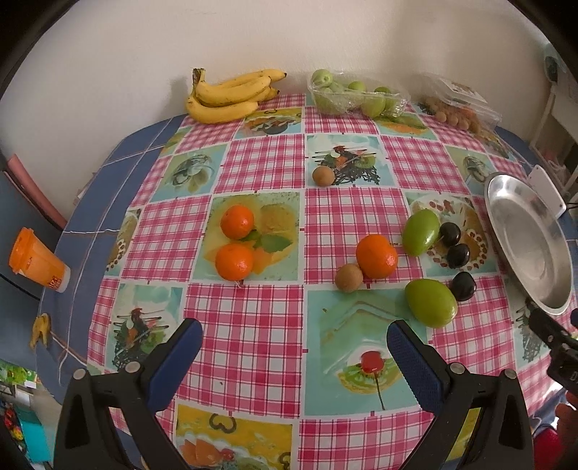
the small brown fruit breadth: 2.4 cm
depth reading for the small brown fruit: 18.2 cm
